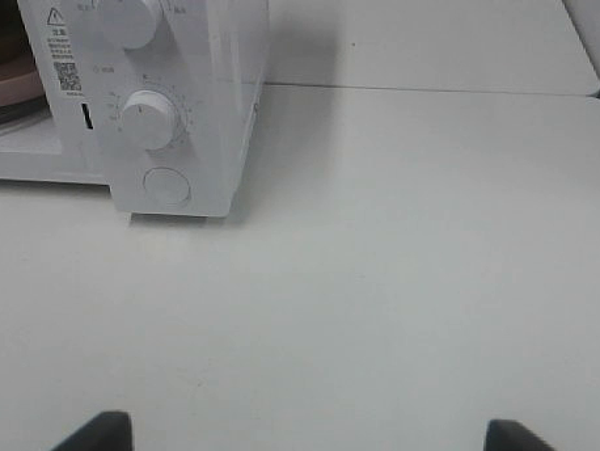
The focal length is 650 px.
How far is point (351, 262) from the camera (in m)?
0.51
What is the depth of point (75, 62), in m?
0.44
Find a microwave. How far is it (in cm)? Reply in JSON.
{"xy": [125, 95], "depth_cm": 45.2}
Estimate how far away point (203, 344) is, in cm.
45.3
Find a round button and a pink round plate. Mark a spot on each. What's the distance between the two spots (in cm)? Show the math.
Round button: pixel (165, 184), depth ≈ 50.6 cm
Pink round plate: pixel (5, 84), depth ≈ 53.7 cm
Difference in the image plane ≈ 16.0 cm
Depth difference = 53.7 − 50.6 = 3.1 cm
Distance = √(difference in the image plane² + depth difference²) = √(16.0² + 3.1²) = 16.3 cm
